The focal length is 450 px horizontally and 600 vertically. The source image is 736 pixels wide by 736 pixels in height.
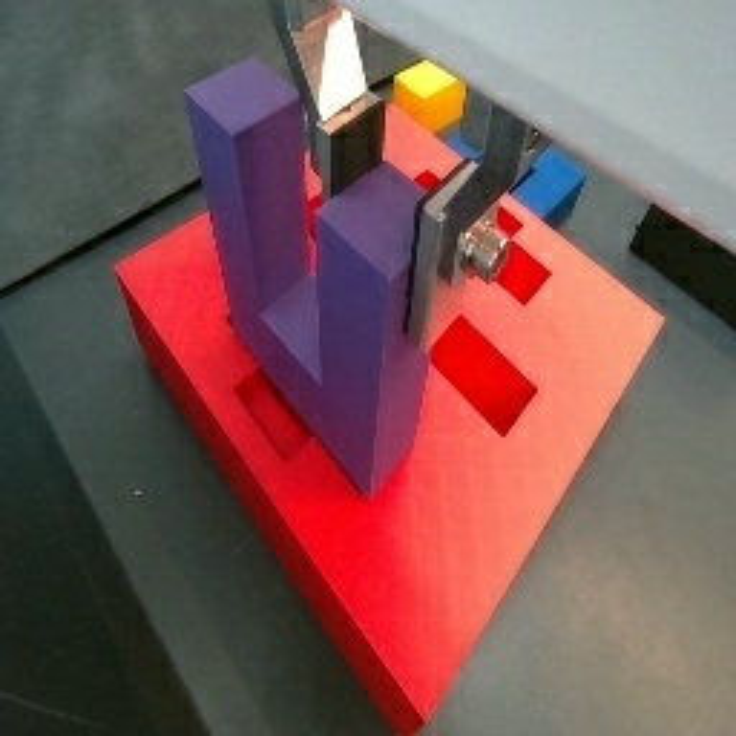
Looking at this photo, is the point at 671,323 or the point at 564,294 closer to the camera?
the point at 564,294

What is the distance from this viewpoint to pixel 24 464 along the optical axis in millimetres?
203

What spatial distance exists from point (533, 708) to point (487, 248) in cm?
18.1

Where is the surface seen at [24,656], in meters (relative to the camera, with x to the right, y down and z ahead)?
(-0.101, 0.065, 0.135)

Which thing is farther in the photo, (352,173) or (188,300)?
(188,300)

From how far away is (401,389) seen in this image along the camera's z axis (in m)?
0.160

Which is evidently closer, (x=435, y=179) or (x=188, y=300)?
(x=188, y=300)

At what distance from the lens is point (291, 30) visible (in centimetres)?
11.7

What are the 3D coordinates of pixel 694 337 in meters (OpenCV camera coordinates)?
(0.257, -0.019, 0.342)

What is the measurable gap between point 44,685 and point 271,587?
0.346 feet

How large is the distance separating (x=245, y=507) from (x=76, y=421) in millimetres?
112

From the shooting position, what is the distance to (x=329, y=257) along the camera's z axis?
0.135 meters

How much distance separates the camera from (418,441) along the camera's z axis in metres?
0.214

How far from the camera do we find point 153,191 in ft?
1.148

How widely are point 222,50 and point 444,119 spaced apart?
211 millimetres

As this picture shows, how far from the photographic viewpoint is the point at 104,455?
9.93 inches

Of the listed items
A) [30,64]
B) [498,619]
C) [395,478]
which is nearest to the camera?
[395,478]

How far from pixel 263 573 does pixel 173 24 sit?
32.4 centimetres

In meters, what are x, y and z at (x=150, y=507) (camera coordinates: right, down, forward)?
(-0.112, 0.055, 0.240)

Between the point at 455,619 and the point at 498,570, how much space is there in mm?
25

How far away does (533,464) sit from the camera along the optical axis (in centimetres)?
21.3

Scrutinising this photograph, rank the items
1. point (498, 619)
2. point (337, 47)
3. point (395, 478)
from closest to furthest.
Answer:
point (337, 47) → point (395, 478) → point (498, 619)

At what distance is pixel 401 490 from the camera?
7.91 inches
